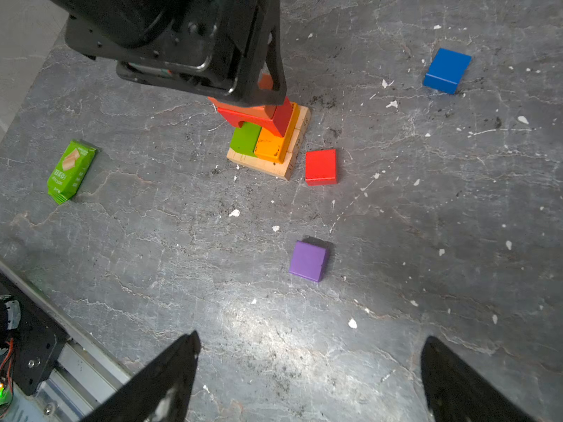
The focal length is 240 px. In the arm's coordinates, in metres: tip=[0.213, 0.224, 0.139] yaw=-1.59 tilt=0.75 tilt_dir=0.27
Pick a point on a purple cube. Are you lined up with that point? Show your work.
Purple cube: at (308, 260)
Where the gripper would land if it went straight down: (343, 305)
Offset right in the image ≈ -0.029 m
Offset up in the image ≈ 0.037 m
Image right, in the arm's axes = (cos(yaw), sin(yaw)) = (cos(-1.59), sin(-1.59)) = (-0.019, -1.000)
Image up, in the arm's axes = (-sin(yaw), cos(yaw)) = (1.000, -0.019)
Move = offset right * image right + offset up * image up = -0.029 * (-0.019, -1.000) + 0.037 * (1.000, -0.019) = (0.038, 0.028) m
New position = tip + move = (0.213, 0.224) + (0.038, 0.028) = (0.251, 0.252) m
Length of the move = sqrt(0.038^2 + 0.028^2) = 0.047 m
Lined up (within 0.02 m)? 0.047 >= 0.02, so no
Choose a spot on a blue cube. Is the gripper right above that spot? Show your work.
Blue cube: at (446, 70)
Where the gripper would land if it went straight down: (343, 305)
Offset right in the image ≈ 0.105 m
Offset up in the image ≈ 0.197 m
Image right, in the arm's axes = (cos(yaw), sin(yaw)) = (cos(-1.59), sin(-1.59)) = (-0.019, -1.000)
Image up, in the arm's axes = (-sin(yaw), cos(yaw)) = (1.000, -0.019)
Move = offset right * image right + offset up * image up = 0.105 * (-0.019, -1.000) + 0.197 * (1.000, -0.019) = (0.195, -0.109) m
New position = tip + move = (0.213, 0.224) + (0.195, -0.109) = (0.408, 0.115) m
Length of the move = sqrt(0.195^2 + (-0.109)^2) = 0.223 m
Lined up (within 0.02 m)? 0.223 >= 0.02, so no
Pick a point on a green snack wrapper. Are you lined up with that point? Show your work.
Green snack wrapper: at (71, 171)
Where the gripper would land if it went straight down: (343, 305)
Offset right in the image ≈ -0.361 m
Offset up in the image ≈ 0.156 m
Image right, in the arm's axes = (cos(yaw), sin(yaw)) = (cos(-1.59), sin(-1.59)) = (-0.019, -1.000)
Image up, in the arm's axes = (-sin(yaw), cos(yaw)) = (1.000, -0.019)
Move = offset right * image right + offset up * image up = -0.361 * (-0.019, -1.000) + 0.156 * (1.000, -0.019) = (0.163, 0.358) m
New position = tip + move = (0.213, 0.224) + (0.163, 0.358) = (0.376, 0.582) m
Length of the move = sqrt(0.163^2 + 0.358^2) = 0.393 m
Lined up (within 0.02 m)? 0.393 >= 0.02, so no
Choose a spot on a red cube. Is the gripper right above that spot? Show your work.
Red cube: at (320, 166)
Where the gripper would land if it went straight down: (343, 305)
Offset right in the image ≈ -0.015 m
Offset up in the image ≈ 0.123 m
Image right, in the arm's axes = (cos(yaw), sin(yaw)) = (cos(-1.59), sin(-1.59)) = (-0.019, -1.000)
Image up, in the arm's axes = (-sin(yaw), cos(yaw)) = (1.000, -0.019)
Move = offset right * image right + offset up * image up = -0.015 * (-0.019, -1.000) + 0.123 * (1.000, -0.019) = (0.123, 0.013) m
New position = tip + move = (0.213, 0.224) + (0.123, 0.013) = (0.336, 0.237) m
Length of the move = sqrt(0.123^2 + 0.013^2) = 0.124 m
Lined up (within 0.02 m)? 0.124 >= 0.02, so no
